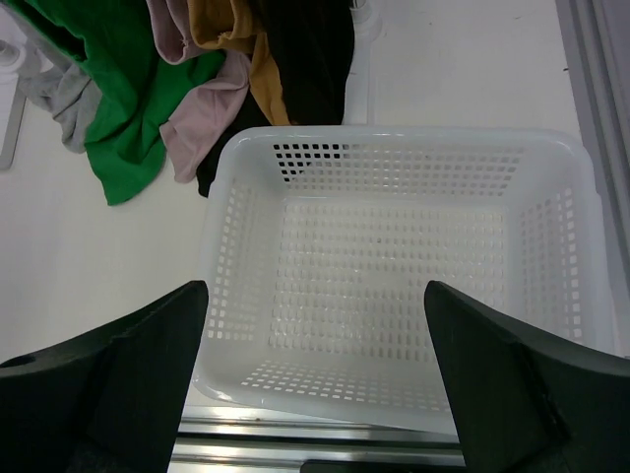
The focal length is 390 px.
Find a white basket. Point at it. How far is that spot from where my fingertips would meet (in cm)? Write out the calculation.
Where the fingertips would meet: pixel (314, 291), depth ~ 14.9 cm
White basket: pixel (333, 224), depth ~ 46.5 cm
Forward = object depth - fingertip depth = 46.5 - 14.9 = 31.6 cm
Right of the fingertips ~ 1.9 cm
Down from the fingertips ~ -3.9 cm
Distance = sqrt(forward**2 + right**2 + down**2) = sqrt(31.6**2 + 1.9**2 + (-3.9)**2) = 31.9 cm
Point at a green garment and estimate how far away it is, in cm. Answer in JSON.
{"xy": [105, 34], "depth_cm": 41.8}
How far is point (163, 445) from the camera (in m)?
0.11
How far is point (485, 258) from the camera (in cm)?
42.8
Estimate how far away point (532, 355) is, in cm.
7.8
